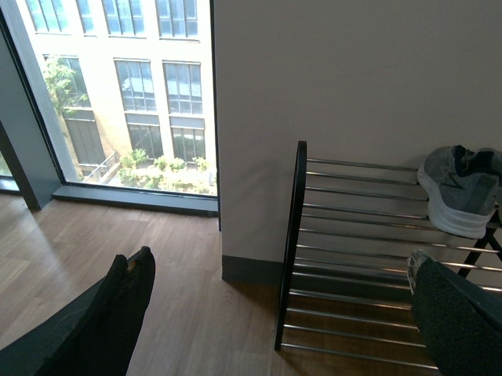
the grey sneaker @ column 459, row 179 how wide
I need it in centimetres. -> I'd put it at 12 cm.
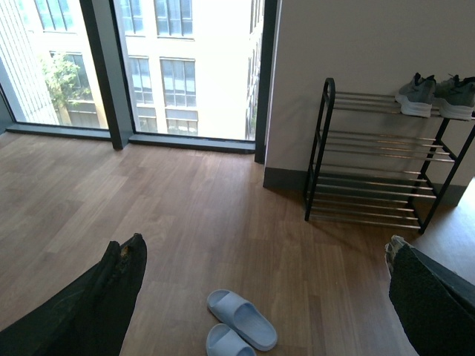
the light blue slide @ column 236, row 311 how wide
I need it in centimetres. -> I'd put it at 8 cm.
